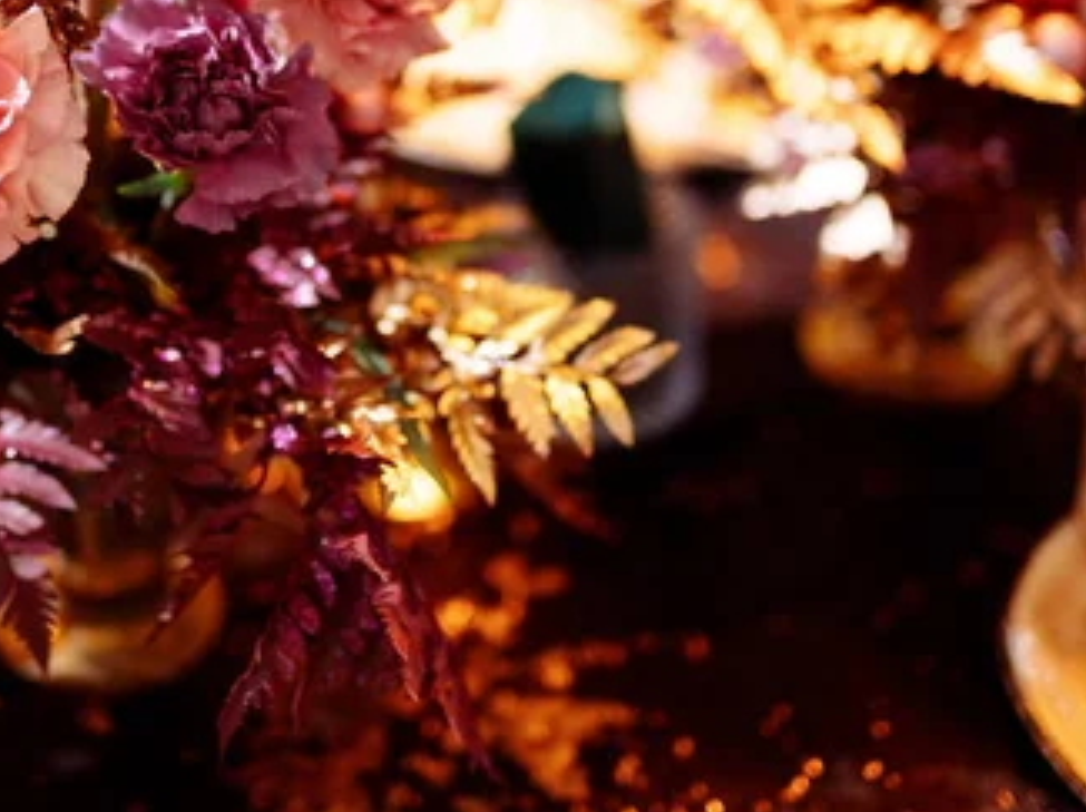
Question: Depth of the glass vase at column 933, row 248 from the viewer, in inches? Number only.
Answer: 38.1

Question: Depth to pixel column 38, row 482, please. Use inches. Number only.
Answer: 30.5

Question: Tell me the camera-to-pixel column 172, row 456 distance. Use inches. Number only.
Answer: 30.9

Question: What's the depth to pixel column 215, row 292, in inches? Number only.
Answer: 31.9

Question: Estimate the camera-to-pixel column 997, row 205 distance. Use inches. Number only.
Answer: 36.8

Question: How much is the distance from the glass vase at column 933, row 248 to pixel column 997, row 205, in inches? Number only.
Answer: 1.6

